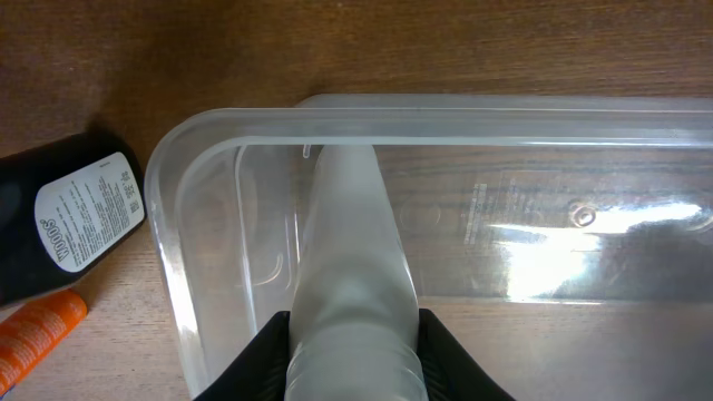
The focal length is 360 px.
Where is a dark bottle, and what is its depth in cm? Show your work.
Location: (72, 211)
Edge pixels: (42, 147), (82, 275)
Size in the image = √((82 - 42)² + (275 - 147)²) = 134 px
Physical size ≈ 5.2 cm
Distance from the camera = focal length · physical size / size in the image = 360 · 5.2 / 134 = 14.0 cm
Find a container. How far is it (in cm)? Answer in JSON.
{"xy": [550, 188], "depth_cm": 17.8}
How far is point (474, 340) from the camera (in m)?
0.22
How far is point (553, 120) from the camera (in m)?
0.17
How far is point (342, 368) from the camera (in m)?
0.07
